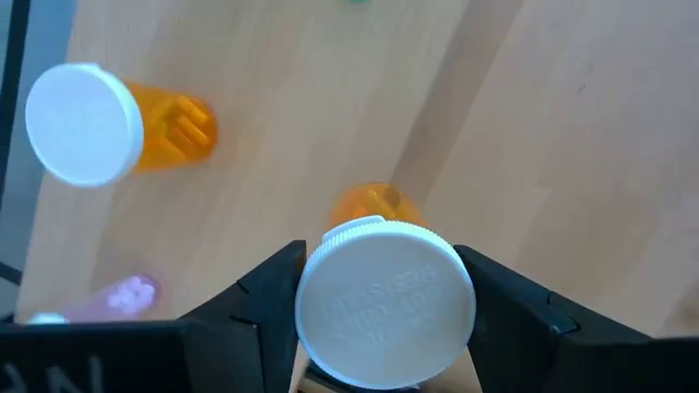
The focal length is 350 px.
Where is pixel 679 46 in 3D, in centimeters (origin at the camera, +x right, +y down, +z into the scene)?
(25.5, -11.9, 27.3)

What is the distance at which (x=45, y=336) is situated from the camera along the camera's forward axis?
0.113 feet

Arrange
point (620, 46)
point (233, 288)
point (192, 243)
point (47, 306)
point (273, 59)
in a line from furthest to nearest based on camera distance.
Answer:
point (620, 46), point (47, 306), point (192, 243), point (273, 59), point (233, 288)

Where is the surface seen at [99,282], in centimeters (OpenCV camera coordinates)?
(-16.4, 5.4, 22.7)

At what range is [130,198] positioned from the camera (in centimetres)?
21.1

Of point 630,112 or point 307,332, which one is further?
point 630,112

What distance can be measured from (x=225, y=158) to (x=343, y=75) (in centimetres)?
8.0

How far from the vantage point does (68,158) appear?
5.45 inches

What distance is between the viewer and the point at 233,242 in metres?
0.207

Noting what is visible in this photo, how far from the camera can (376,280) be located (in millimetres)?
87

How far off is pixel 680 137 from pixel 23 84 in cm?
186.2

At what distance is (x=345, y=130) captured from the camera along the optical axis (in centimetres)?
18.2

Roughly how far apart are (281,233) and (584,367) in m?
0.167

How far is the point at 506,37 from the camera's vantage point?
0.958 ft

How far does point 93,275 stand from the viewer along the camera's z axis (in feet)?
0.742

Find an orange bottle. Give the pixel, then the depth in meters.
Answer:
[115, 122], 0.134 meters

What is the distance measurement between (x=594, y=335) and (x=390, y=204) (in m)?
0.097

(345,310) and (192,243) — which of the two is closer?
(345,310)
